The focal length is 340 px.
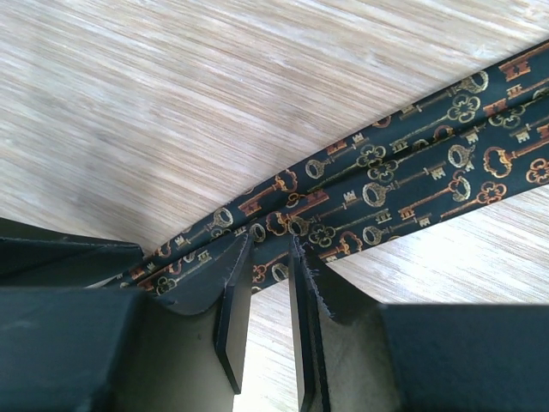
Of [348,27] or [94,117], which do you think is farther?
[94,117]

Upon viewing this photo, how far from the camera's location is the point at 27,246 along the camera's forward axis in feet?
0.424

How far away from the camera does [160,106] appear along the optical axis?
162 millimetres

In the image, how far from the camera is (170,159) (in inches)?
6.58

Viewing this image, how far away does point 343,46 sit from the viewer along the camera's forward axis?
5.57 inches

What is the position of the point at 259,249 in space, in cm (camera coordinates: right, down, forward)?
(-0.8, 2.0, 15.7)

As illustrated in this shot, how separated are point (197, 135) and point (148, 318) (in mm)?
134

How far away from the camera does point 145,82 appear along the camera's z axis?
0.162 meters

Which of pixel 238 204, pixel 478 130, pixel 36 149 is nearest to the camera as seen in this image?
pixel 478 130

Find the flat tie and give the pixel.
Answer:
[412,190]

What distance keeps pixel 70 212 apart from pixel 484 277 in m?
0.212

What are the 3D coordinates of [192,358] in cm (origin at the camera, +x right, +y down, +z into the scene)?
(-1.4, 2.5, 5.4)

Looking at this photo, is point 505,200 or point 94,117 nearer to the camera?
point 505,200

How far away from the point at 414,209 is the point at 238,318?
0.279 feet

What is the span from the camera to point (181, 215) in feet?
0.565

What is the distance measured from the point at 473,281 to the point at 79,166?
0.670 feet

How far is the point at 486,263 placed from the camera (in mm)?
148

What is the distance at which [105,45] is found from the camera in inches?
6.36
